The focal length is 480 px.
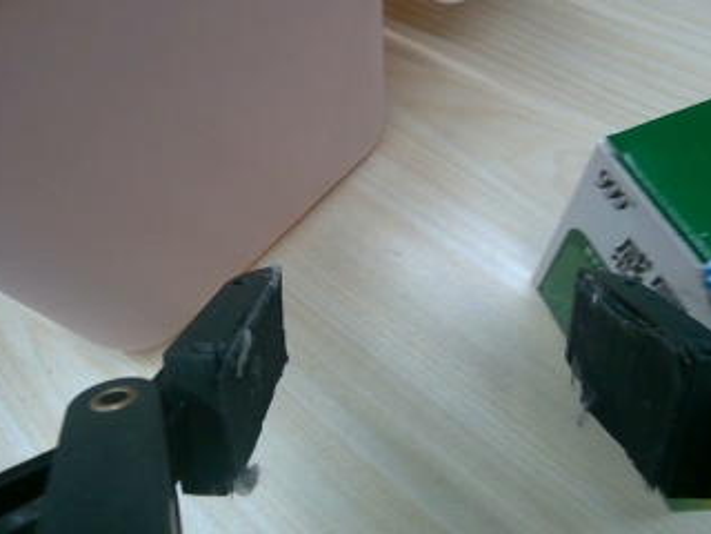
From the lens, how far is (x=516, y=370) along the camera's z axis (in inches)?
6.50

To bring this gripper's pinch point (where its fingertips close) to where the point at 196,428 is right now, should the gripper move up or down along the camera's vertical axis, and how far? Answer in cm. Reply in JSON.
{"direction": "down", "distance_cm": 1.7}

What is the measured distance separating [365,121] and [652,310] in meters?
0.142

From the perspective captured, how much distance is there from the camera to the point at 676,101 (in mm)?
217

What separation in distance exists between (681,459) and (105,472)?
0.075m

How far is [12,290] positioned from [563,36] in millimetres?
258

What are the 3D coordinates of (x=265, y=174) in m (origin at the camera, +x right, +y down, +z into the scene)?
(-0.030, -0.031, 0.164)

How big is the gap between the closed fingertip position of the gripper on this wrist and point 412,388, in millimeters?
65

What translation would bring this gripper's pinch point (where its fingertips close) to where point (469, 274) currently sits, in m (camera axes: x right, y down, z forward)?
(0.029, -0.003, 0.072)

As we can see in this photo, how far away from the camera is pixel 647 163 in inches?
4.31

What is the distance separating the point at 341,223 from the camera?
0.656ft

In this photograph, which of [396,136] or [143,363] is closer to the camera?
[143,363]

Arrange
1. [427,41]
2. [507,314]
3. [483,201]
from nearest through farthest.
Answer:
1. [507,314]
2. [483,201]
3. [427,41]

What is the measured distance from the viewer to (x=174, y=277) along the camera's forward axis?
0.159m

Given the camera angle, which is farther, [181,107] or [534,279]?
[534,279]

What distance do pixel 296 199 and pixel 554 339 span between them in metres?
0.109

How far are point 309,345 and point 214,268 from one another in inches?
1.71

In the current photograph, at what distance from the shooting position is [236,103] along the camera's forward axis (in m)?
0.135

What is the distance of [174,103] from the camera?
120 millimetres

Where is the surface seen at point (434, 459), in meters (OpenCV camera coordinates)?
(0.026, 0.062, 0.154)

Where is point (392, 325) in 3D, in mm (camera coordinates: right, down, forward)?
(14, 22, 177)

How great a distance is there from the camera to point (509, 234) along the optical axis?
19.0 centimetres

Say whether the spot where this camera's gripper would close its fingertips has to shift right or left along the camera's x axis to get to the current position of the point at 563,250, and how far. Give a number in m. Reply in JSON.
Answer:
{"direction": "right", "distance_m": 0.051}

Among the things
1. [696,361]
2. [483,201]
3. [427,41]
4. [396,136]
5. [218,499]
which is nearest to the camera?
[696,361]

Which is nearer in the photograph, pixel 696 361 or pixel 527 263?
pixel 696 361

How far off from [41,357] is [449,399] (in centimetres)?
15.1

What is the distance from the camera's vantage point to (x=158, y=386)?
0.228ft
